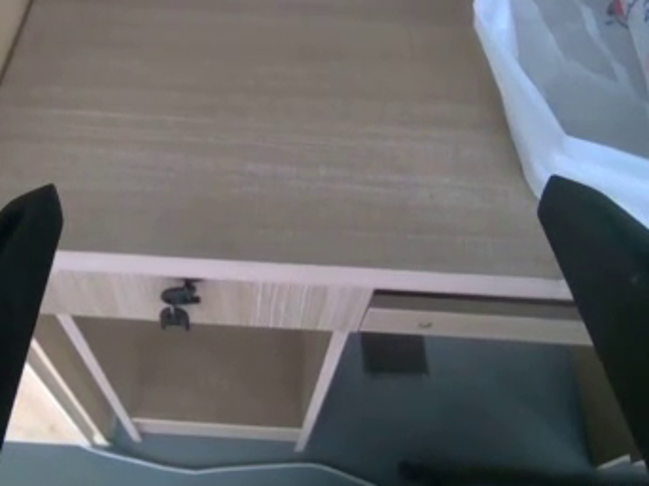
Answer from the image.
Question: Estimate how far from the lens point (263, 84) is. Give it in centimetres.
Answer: Looks like 51.5 centimetres.

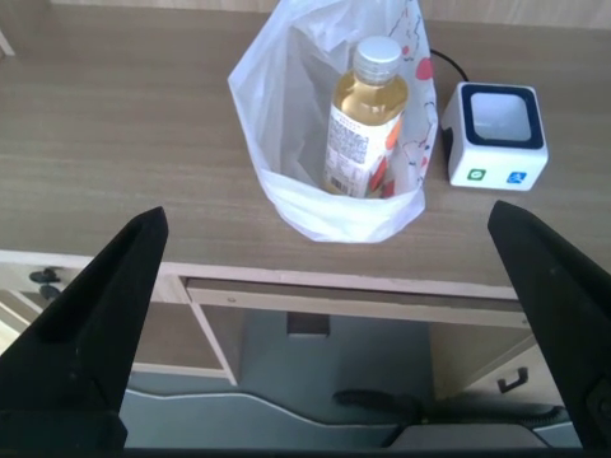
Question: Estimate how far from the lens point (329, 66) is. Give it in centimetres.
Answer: Looks like 59.0 centimetres.

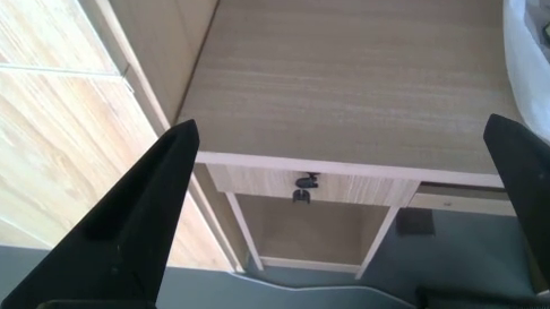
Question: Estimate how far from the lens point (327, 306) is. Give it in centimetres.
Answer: Looks like 98.4 centimetres.

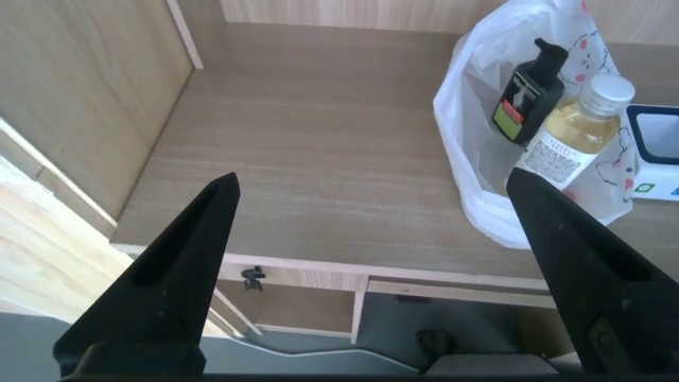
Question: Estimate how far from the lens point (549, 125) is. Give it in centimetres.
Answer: Looks like 34.8 centimetres.

